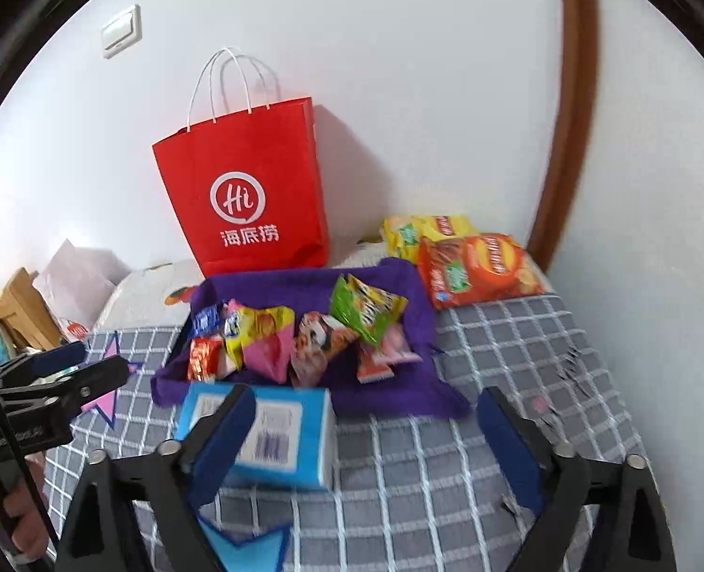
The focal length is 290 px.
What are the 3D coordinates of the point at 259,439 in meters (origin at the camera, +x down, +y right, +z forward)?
(0.132, -0.083, 0.219)

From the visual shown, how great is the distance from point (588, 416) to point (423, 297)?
0.894 feet

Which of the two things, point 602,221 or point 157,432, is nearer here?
point 157,432

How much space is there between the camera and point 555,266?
0.553 m

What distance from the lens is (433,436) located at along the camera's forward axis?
26.2cm

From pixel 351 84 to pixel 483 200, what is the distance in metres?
0.340

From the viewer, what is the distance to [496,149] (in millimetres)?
454

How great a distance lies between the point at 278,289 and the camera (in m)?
0.433

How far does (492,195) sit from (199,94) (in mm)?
574

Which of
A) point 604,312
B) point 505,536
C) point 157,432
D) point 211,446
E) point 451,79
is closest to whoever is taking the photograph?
point 211,446

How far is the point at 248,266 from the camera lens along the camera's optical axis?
0.460 meters

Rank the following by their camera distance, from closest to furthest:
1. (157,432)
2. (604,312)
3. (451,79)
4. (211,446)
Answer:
(211,446), (157,432), (451,79), (604,312)

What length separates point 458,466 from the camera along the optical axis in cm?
23.3

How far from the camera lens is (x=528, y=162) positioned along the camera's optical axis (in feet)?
1.532

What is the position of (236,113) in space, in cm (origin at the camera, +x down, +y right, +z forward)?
(-24.5, -16.5, 33.5)

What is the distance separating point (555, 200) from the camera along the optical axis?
0.485 m

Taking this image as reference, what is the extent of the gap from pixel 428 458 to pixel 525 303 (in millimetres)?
284

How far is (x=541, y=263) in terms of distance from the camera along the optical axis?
23.01 inches

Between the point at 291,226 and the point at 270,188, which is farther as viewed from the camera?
the point at 291,226

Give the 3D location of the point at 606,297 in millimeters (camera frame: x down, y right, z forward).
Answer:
(10, 480, 394)

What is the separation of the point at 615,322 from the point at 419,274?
400 millimetres

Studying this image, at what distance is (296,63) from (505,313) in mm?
494

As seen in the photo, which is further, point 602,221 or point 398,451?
point 602,221
